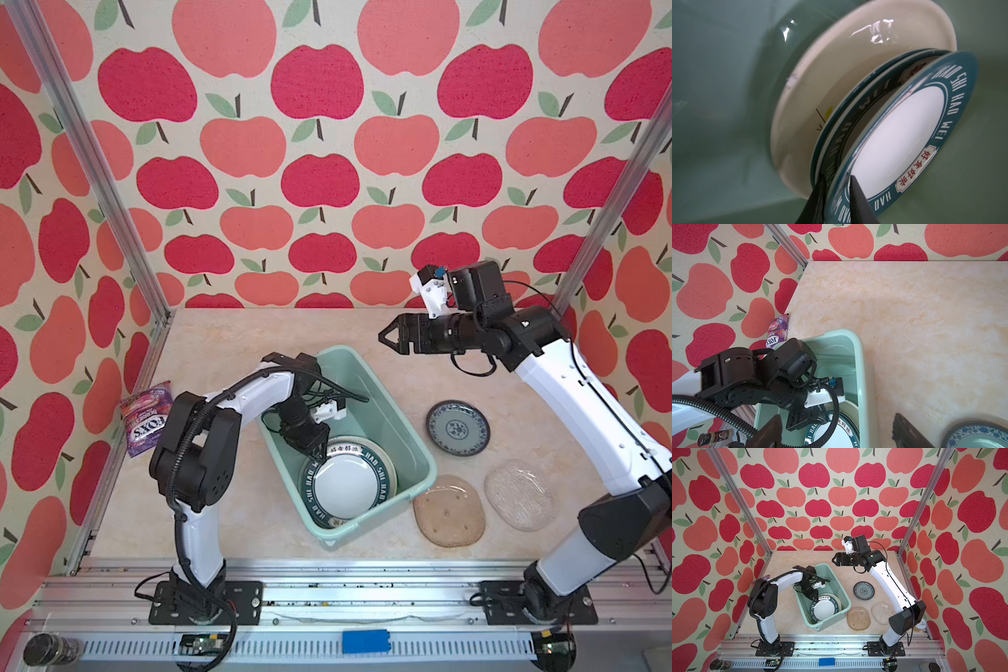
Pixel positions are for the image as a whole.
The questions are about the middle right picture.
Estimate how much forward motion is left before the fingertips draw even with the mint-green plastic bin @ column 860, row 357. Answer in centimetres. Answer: approx. 14.1 centimetres
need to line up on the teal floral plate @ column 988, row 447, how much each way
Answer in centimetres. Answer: 29.0 centimetres to the right, then 19.6 centimetres down
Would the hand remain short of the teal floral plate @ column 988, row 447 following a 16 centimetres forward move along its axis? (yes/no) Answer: no
